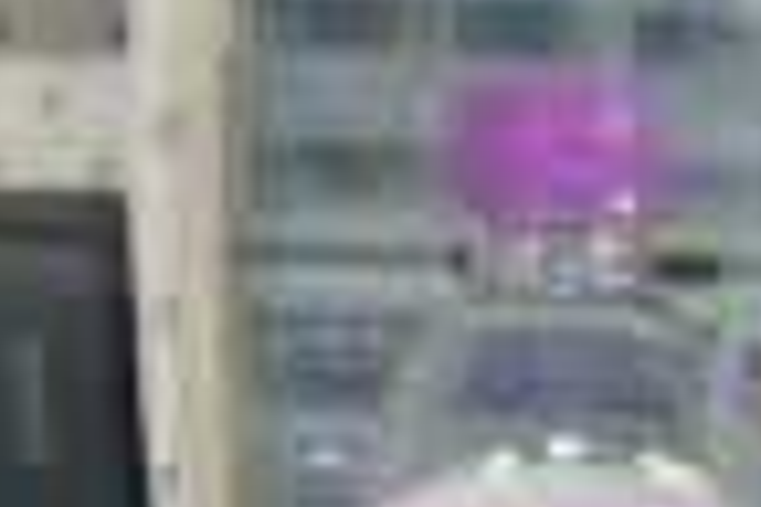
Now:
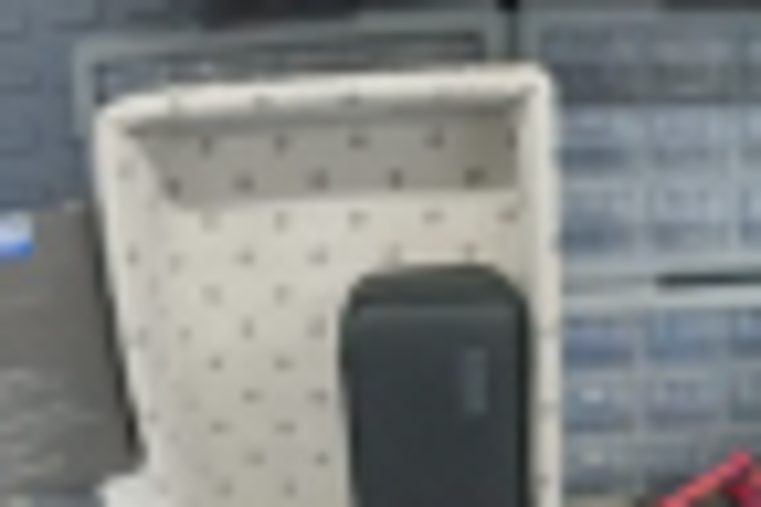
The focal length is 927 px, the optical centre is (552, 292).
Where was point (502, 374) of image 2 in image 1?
[86, 393]
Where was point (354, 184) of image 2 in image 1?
out of view
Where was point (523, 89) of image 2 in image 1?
out of view
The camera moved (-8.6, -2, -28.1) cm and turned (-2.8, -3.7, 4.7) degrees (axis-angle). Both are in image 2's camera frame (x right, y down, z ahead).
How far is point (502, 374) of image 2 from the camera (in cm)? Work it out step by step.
In image 1: (86, 393)
Lens distortion: too large to triangulate
Estimated depth ≈ 52.6 cm
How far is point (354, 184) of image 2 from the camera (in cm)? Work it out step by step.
In image 1: out of view, so can't triangulate
Estimated depth ≈ 55.6 cm
